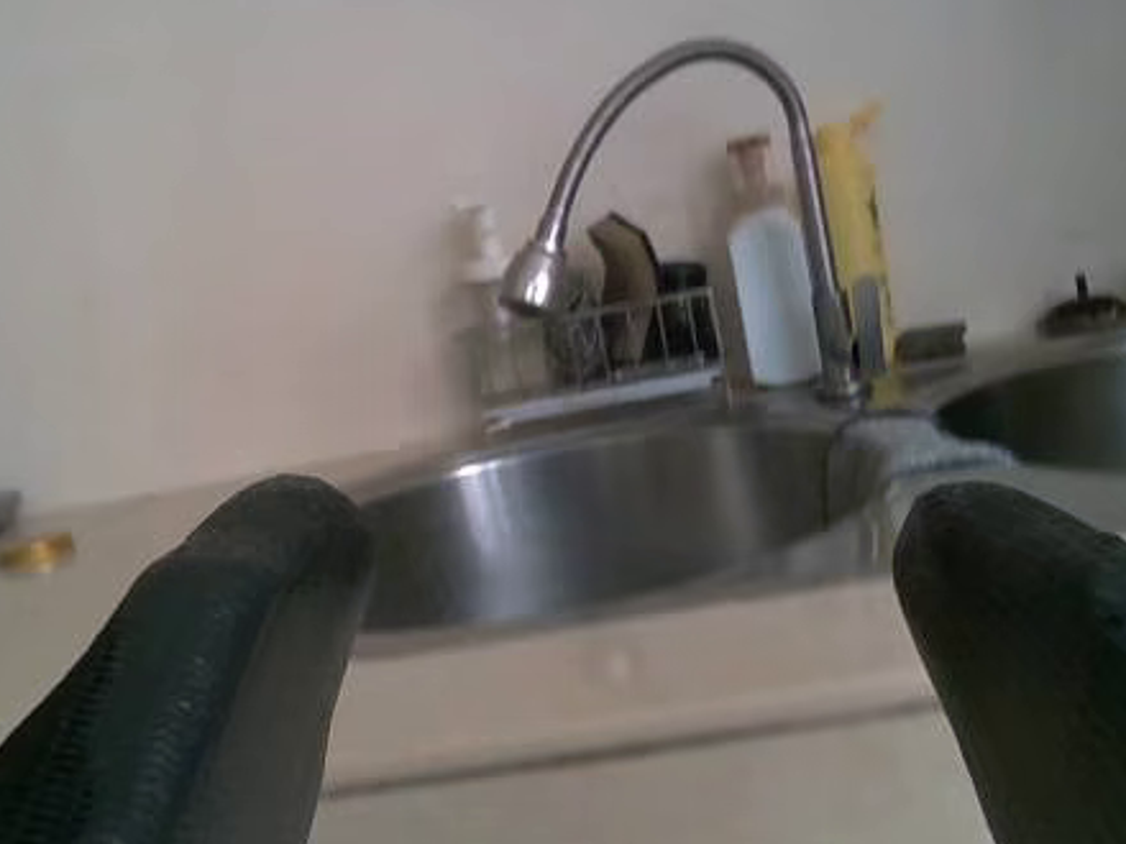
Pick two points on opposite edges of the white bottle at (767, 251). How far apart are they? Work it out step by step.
Actual size ≈ 18.3 cm
Edges: (748, 139), (789, 381)
Apparent size = √((789 − 748)² + (381 − 139)²) = 245 px
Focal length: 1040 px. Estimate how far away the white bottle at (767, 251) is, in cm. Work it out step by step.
Depth = focal length × actual size / apparent size = 1040 × 18.3 / 245 = 77.7 cm
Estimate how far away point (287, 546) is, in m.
0.083
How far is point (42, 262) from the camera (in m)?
0.856
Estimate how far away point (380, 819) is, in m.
0.290
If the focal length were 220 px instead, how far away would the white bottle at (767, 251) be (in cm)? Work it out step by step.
Depth = focal length × actual size / apparent size = 220 × 18.3 / 245 = 16.4 cm
